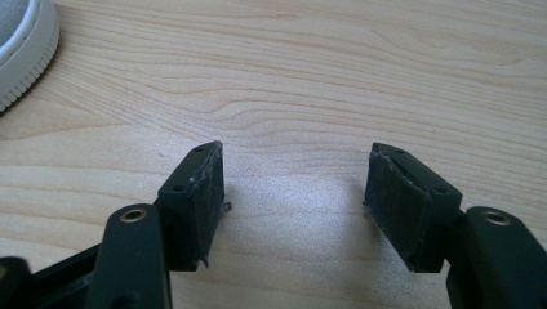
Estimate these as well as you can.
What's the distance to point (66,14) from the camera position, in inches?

I'd estimate 6.3 in.

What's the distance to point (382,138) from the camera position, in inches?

I'd estimate 4.8 in.

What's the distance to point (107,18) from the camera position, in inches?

I'd estimate 6.3 in.

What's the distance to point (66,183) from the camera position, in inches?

I'd estimate 4.3 in.

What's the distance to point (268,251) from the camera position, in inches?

I'd estimate 3.9 in.

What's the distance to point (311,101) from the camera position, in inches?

I'd estimate 5.2 in.

